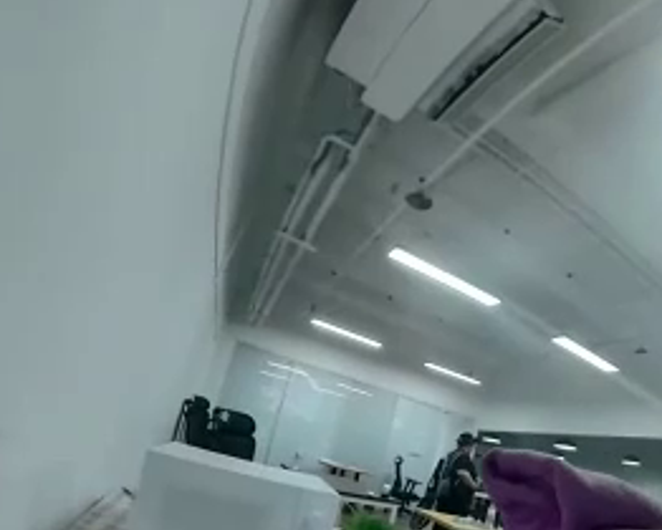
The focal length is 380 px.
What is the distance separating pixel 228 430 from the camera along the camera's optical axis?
2.79m

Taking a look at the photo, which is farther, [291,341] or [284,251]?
[291,341]

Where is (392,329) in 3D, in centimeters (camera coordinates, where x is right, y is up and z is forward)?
(99.4, -103.7, 623.7)

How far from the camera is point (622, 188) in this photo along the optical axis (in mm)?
2460

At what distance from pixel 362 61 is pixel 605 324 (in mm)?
4309

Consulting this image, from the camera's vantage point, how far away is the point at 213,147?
5.474ft

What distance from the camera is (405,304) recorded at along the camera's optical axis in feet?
20.03

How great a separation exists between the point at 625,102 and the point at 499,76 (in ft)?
3.19

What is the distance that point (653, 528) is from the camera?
98 mm

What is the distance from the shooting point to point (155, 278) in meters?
1.58

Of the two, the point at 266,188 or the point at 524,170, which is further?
the point at 266,188

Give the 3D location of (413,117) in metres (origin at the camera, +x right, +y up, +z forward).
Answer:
(0.598, 1.198, 3.088)

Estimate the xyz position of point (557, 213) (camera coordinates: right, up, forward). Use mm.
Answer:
(1998, 581, 3177)

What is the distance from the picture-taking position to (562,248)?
3.50m

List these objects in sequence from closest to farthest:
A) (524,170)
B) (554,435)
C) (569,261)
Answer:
(524,170) < (569,261) < (554,435)

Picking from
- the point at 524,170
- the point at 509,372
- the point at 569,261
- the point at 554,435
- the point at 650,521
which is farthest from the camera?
the point at 509,372

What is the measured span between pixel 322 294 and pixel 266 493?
5.62 metres

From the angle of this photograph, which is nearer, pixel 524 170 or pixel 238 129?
pixel 238 129

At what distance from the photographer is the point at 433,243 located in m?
4.42

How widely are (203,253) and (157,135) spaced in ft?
4.72

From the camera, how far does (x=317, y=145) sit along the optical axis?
134.14 inches

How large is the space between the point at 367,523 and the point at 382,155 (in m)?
3.24

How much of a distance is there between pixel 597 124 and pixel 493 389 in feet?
15.33
